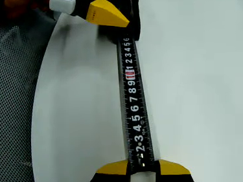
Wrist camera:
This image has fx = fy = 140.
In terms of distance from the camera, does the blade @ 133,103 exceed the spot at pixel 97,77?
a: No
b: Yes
a: No
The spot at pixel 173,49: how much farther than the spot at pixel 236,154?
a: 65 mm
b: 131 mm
a: 65 mm
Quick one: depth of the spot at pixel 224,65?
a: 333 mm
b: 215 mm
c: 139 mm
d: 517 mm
c: 139 mm
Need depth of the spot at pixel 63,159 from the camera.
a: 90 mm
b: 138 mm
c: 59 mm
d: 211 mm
b: 138 mm
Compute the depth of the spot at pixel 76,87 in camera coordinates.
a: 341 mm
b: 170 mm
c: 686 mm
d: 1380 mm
b: 170 mm
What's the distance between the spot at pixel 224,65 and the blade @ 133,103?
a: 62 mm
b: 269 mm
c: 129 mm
c: 129 mm
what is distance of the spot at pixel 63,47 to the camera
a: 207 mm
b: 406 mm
a: 207 mm
